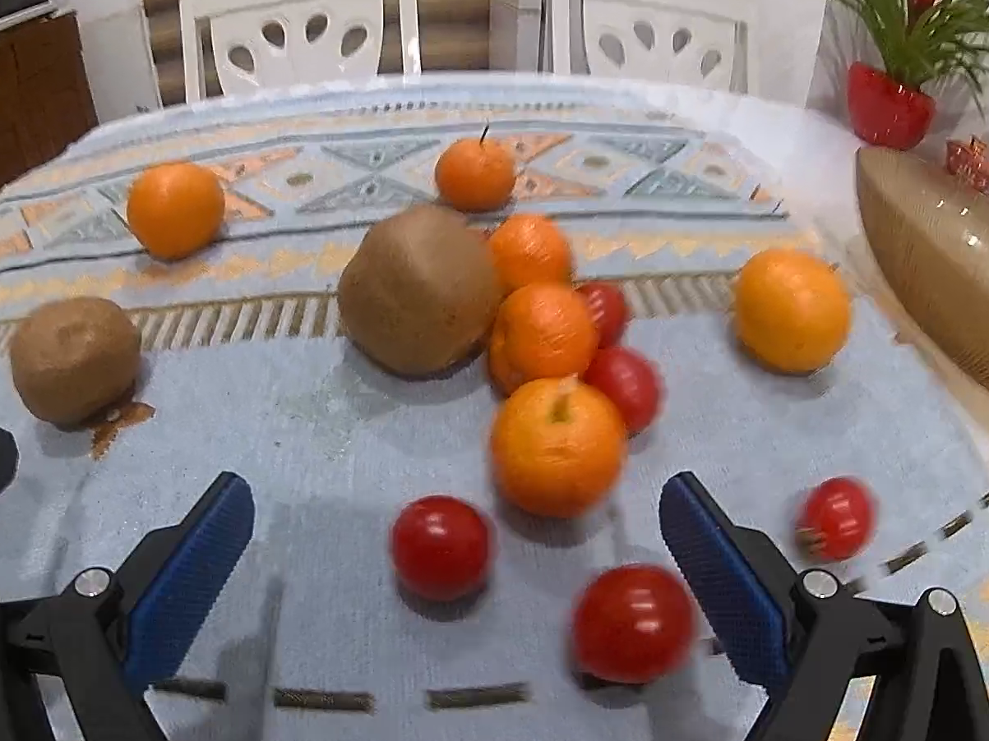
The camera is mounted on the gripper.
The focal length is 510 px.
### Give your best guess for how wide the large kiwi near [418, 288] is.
55 millimeters

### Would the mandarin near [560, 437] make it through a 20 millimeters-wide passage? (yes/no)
no

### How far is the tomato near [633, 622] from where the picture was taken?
98 millimeters

